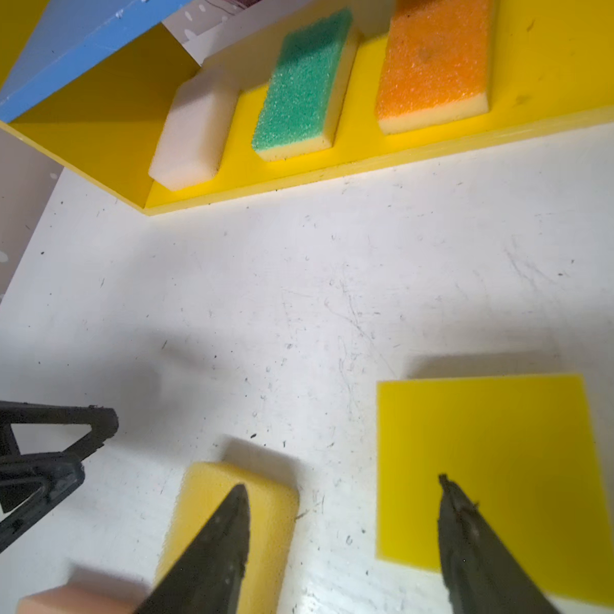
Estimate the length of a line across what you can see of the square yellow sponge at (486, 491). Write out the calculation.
Real span ~ 8.3 cm
Edge pixels: (377, 491), (604, 491)
Apparent span = 604 - 377 = 227 px
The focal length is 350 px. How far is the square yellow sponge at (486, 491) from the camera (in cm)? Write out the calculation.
Distance = focal length * real span / apparent span = 350 * 8.3 / 227 = 12.8 cm
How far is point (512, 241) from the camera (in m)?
0.189
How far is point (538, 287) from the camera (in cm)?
17.5
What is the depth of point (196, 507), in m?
0.200
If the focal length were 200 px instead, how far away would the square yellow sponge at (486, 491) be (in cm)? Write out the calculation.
Distance = focal length * real span / apparent span = 200 * 8.3 / 227 = 7.3 cm
